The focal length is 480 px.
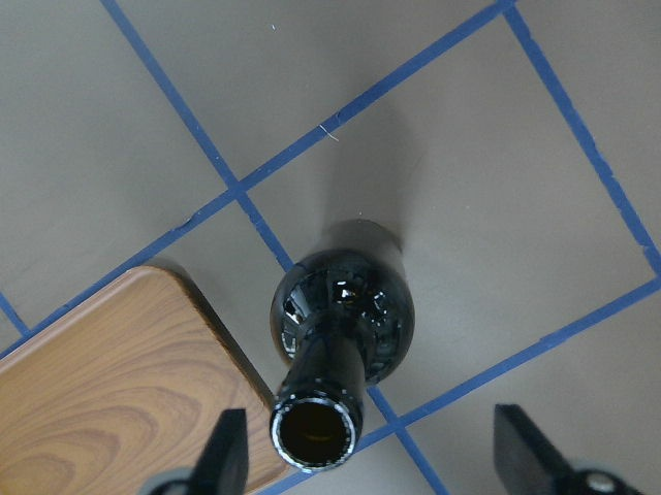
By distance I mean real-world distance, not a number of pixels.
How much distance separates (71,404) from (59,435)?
3.7 cm

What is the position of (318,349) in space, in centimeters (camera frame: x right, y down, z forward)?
(-0.6, 3.8, 17.2)

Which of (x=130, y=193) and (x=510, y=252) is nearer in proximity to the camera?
(x=510, y=252)

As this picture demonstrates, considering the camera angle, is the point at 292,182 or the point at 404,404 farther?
the point at 404,404

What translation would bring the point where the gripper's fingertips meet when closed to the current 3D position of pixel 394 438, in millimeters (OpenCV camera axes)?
(39, 108, 253)

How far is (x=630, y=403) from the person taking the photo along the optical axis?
38.3cm

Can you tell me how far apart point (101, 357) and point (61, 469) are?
0.429ft

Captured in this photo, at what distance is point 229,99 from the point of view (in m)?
0.37

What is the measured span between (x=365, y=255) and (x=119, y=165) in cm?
26.0

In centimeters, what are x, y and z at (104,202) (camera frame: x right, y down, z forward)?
(-19.5, -3.5, 40.1)

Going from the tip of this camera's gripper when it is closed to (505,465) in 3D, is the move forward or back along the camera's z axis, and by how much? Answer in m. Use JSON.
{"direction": "back", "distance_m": 0.019}

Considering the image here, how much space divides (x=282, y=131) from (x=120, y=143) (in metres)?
0.14

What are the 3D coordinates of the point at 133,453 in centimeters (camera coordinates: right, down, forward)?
(-18.9, 19.5, 44.3)

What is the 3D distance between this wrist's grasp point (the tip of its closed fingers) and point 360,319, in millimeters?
53

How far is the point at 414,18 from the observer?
1.140 ft

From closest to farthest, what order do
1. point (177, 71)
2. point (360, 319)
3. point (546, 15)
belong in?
point (360, 319) → point (546, 15) → point (177, 71)

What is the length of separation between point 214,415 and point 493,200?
301 millimetres

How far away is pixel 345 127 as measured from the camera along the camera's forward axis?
0.37 m

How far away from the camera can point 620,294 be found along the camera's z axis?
0.37 meters

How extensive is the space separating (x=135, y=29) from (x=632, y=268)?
0.43 meters

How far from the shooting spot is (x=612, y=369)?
14.94 inches

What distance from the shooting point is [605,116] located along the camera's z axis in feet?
1.13

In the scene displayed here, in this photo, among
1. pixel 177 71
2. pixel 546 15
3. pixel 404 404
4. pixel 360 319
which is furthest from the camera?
pixel 404 404

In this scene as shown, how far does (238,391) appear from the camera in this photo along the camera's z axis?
41.7cm

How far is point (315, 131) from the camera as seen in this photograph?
37.1 centimetres

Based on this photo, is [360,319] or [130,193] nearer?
[360,319]

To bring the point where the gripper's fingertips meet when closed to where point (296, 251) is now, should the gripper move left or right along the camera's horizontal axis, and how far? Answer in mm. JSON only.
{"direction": "left", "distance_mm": 43}
